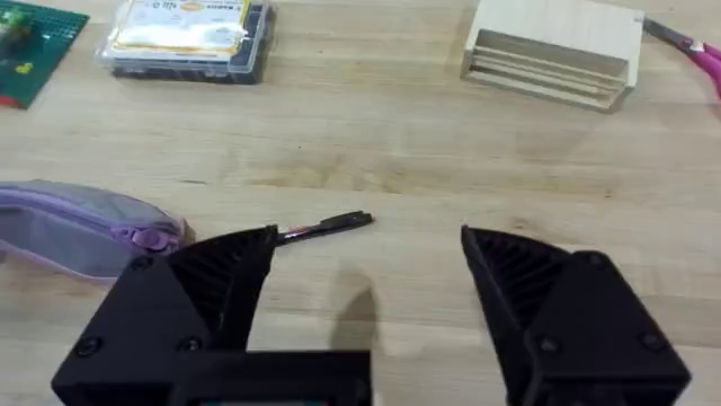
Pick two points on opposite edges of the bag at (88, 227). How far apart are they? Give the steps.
Physical size: about 8.7 cm
Opposite edges: (79, 275), (96, 188)
Size in the image = sqrt((96 - 79)^2 + (275 - 188)^2) = 89 px
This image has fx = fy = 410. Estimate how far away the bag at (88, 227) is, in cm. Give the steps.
Depth = focal length * physical size / size in the image = 410 * 8.7 / 89 = 40.1 cm
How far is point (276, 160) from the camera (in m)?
0.48
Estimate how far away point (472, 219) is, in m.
0.44
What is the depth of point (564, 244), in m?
0.42
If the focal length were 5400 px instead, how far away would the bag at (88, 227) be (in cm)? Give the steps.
Depth = focal length * physical size / size in the image = 5400 * 8.7 / 89 = 527.9 cm
